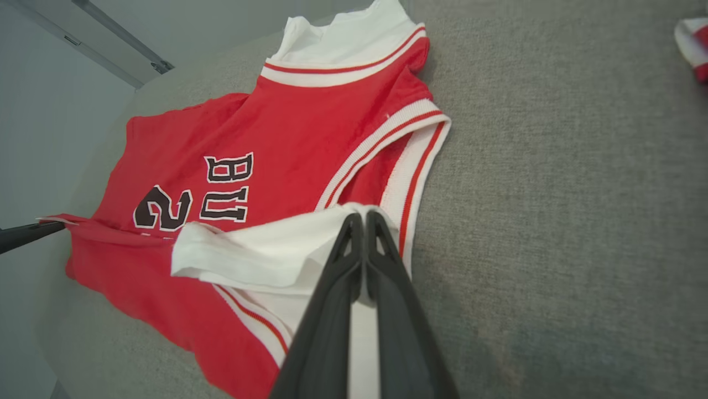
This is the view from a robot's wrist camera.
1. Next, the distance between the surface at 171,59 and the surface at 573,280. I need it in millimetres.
Straight line: 1180 mm.
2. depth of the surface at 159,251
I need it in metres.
The depth is 0.225 m.
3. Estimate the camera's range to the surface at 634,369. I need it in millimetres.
About 88 mm from the camera.
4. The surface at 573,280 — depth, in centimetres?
Roughly 10.4 cm.
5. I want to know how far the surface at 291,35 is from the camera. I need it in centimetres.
I'd say 24.1 cm.
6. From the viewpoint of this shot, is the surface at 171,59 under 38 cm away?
Nope.
